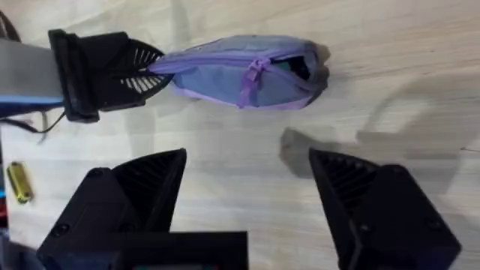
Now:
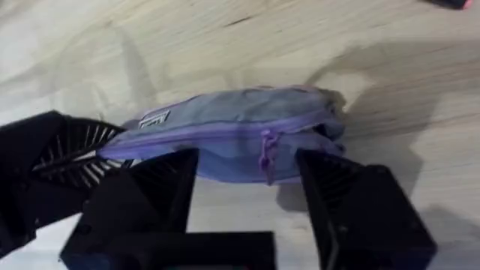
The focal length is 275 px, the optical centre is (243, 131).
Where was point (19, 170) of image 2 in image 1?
[97, 68]
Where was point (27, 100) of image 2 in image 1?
hidden
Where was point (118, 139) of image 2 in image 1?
[163, 60]
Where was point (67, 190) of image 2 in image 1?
[124, 88]
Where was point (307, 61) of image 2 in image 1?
[306, 20]
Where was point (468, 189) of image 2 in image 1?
[407, 122]
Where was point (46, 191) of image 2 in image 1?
[112, 86]
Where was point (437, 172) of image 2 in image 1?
[387, 108]
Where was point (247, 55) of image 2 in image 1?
[263, 13]
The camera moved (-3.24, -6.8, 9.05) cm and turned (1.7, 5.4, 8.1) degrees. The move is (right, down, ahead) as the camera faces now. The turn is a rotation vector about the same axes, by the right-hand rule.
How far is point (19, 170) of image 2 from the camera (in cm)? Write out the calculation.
In image 1: (97, 68)
Lens distortion: small
With the camera's turn undone = (97, 68) rotated by (-1.7, -5.4, -8.1) degrees = (55, 97)
Shift in y = 97 - 170 = -73 px
Pixels from centre = 97 - 131 = -34 px
Depth = (focal length * move down - pixels from centre * move ahead) / shift = (275 * (-6.8) - (-34) * 9.05) / (-73) = (-1870 - (-307.7)) / (-73) = -1562.3 / (-73) = 21.4 cm
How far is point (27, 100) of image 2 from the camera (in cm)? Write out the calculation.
In image 1: hidden, so can't triangulate
Depth by eye: about 41.7 cm
